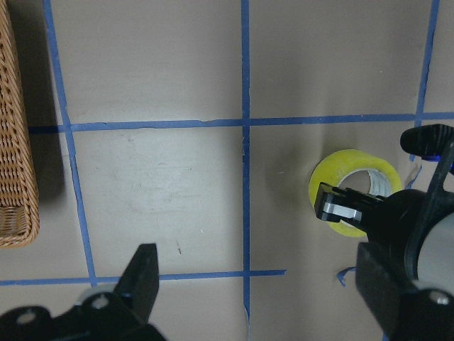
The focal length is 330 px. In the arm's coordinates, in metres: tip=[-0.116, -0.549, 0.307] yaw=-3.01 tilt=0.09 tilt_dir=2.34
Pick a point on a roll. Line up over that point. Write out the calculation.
Roll: at (333, 175)
Where the gripper would land: (233, 136)
Offset right in the picture ≈ 0.125 m
Offset up in the picture ≈ -0.047 m
Picture right, in the arm's axes = (cos(yaw), sin(yaw)) = (cos(-3.01), sin(-3.01)) = (-0.991, -0.131)
Picture up, in the arm's axes = (-sin(yaw), cos(yaw)) = (0.131, -0.991)
Move = offset right × picture right + offset up × picture up = 0.125 × (-0.991, -0.131) + (-0.047) × (0.131, -0.991) = (-0.130, 0.030) m
Goal = tip + move = (-0.116, -0.549) + (-0.130, 0.030) = (-0.246, -0.519) m
Distance to move = √((-0.130)² + 0.030²) = 0.133 m
Lined up before the move (within 0.02 m)? 0.133 ≥ 0.02, so no
